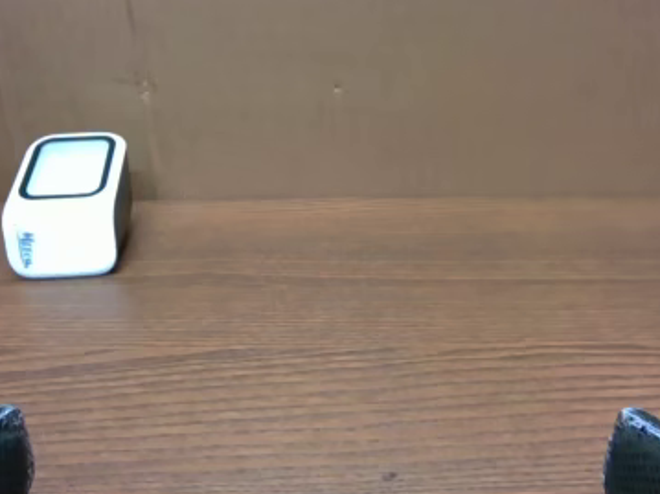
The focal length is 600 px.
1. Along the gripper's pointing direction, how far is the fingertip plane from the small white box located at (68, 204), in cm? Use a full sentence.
The forward distance from the fingertips along the approach axis to the small white box located at (68, 204) is 37.3 cm.
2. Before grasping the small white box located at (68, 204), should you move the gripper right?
No.
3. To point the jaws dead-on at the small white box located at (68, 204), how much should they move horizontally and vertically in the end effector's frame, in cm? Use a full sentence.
To center the small white box located at (68, 204) on the tool axis, the gripper moves 20.3 cm left and 11.7 cm down.
